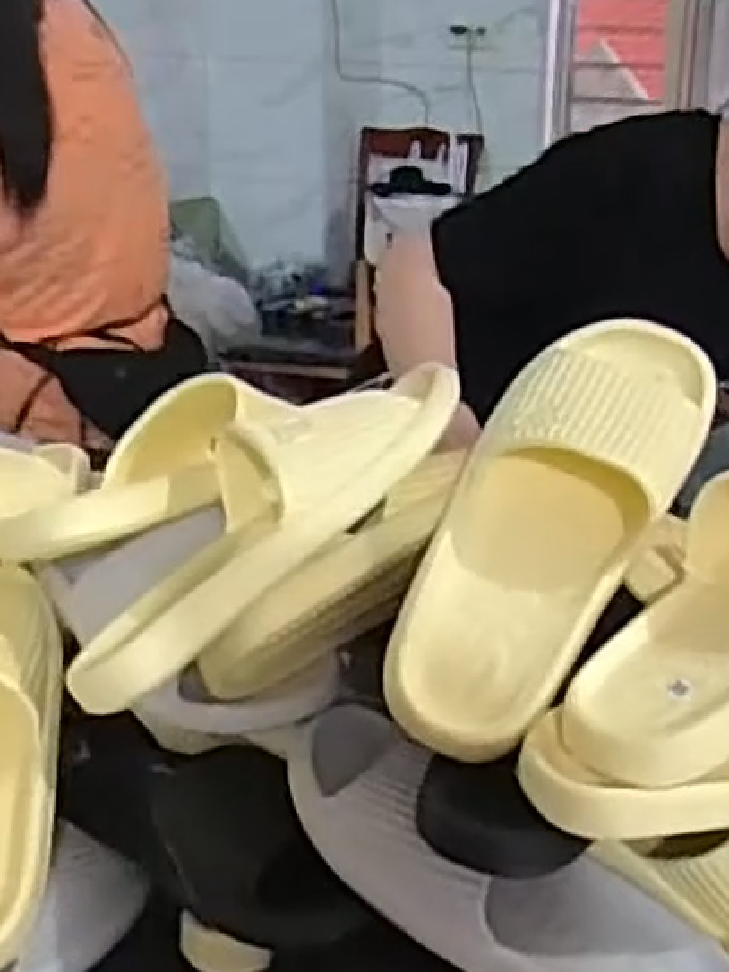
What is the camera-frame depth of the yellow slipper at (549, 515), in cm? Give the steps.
Edges: (660, 325), (415, 740)
Actual size across the view ≈ 24.4 cm
Size in pixels = √((660 − 415)² + (740 − 325)²) = 482 px
Focal length ≈ 1180 px
Distance = focal length × actual size ÷ size in pixels = 1180 × 24.4 ÷ 482 = 59.7 cm
